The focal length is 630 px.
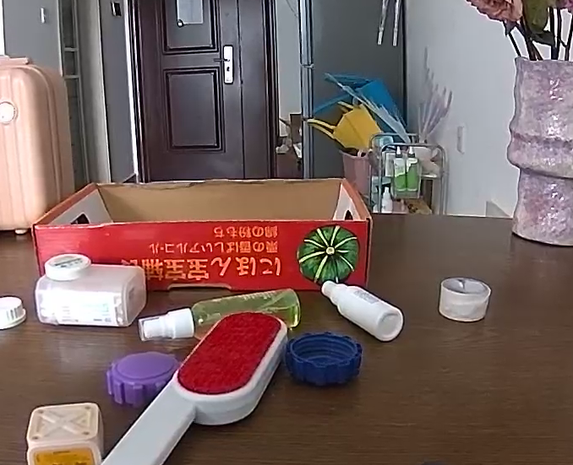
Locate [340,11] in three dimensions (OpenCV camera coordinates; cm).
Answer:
(30.5, -118.4, 321.5)

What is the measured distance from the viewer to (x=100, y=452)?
1.009 ft

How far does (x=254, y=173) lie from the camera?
5184 millimetres

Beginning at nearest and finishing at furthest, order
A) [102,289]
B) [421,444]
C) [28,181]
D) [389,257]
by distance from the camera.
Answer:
[421,444] < [102,289] < [389,257] < [28,181]

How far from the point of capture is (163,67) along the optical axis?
498.9 cm

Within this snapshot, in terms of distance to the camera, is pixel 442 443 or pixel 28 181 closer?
pixel 442 443

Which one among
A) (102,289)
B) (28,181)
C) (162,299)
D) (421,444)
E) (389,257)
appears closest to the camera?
(421,444)

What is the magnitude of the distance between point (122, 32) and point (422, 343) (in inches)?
191.15

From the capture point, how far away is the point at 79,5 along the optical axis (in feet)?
13.62

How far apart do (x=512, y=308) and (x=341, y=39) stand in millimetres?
2910

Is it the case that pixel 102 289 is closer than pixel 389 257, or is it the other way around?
pixel 102 289

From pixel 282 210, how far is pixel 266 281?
0.739ft

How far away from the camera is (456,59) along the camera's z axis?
217.2 cm

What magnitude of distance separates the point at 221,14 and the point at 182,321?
479.2 centimetres

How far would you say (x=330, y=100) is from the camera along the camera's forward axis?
3.21 meters

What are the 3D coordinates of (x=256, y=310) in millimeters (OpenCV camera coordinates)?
(-24, 62, 496)

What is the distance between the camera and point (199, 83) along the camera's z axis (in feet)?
16.48

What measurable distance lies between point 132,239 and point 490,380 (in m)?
0.35

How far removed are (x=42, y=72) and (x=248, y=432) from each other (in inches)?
26.28

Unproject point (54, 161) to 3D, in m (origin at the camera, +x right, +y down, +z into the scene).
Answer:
(-0.323, -0.106, 0.844)

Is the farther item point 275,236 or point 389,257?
point 389,257

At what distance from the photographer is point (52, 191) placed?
84.0 centimetres

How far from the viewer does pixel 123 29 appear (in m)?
4.82
